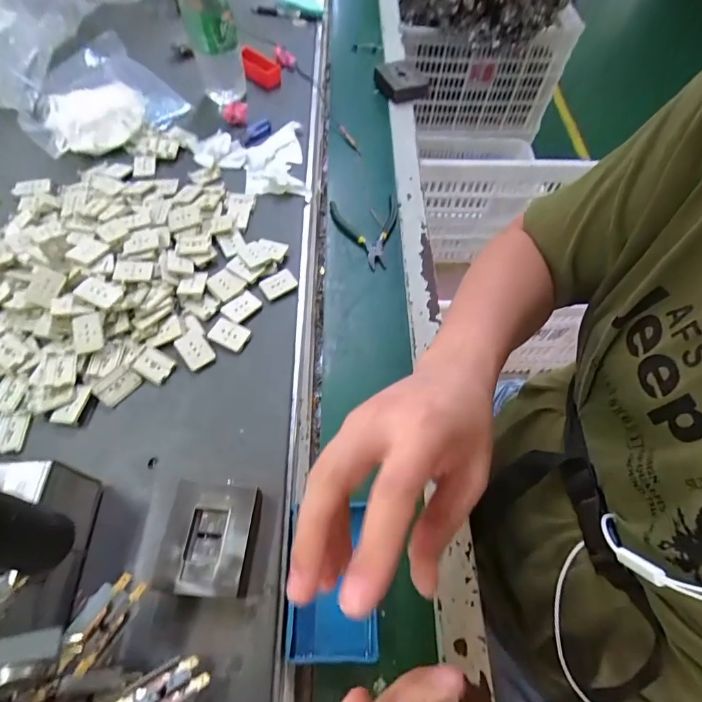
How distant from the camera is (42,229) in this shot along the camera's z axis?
1.556ft

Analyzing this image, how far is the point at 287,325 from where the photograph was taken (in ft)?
1.522

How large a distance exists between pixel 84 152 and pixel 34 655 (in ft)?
1.787

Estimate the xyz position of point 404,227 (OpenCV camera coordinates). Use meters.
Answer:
(0.072, -0.167, 0.577)

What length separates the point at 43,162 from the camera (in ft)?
1.717

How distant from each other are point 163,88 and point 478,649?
79.6 centimetres

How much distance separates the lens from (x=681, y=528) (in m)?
0.248

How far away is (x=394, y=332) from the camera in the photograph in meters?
0.497

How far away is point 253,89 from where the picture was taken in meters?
0.633

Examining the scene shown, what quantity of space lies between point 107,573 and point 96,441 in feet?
0.371

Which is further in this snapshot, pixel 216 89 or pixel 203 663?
pixel 216 89

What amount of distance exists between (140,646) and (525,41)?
1.684m

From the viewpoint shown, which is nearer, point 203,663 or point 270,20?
point 203,663

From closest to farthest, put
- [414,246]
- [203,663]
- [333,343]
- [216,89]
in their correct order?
[203,663] < [333,343] < [414,246] < [216,89]

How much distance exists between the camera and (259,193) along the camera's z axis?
1.817 feet

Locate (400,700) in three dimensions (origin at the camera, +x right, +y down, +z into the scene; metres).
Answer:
(0.021, 0.151, 0.184)

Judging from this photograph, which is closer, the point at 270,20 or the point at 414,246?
the point at 414,246

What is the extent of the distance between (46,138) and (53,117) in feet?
0.126

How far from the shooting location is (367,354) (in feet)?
1.607

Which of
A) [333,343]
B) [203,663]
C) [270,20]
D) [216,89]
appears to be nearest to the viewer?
[203,663]

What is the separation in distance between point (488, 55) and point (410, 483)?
1532 millimetres

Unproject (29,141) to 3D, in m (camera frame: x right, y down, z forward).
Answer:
(-0.398, -0.259, 0.530)

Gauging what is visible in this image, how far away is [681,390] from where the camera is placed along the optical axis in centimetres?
25.0
